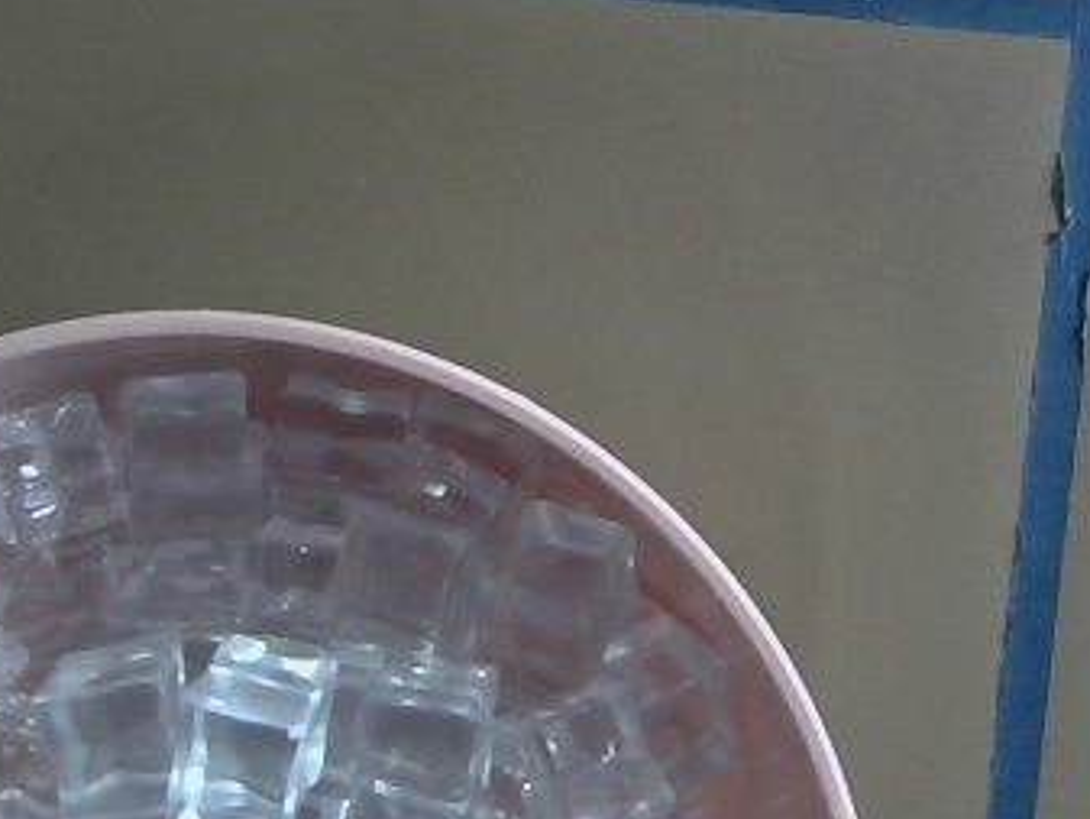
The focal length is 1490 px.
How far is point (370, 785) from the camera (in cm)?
26.6
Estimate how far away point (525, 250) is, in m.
0.315
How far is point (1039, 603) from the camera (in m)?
0.315
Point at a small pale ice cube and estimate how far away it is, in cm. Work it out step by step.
Location: (111, 700)
Edges: (109, 645), (109, 814)
Size in the image = 814 − 645 = 169 px
Physical size ≈ 3.0 cm
Distance = focal length × physical size / size in the image = 1490 × 3.0 / 169 = 26.4 cm
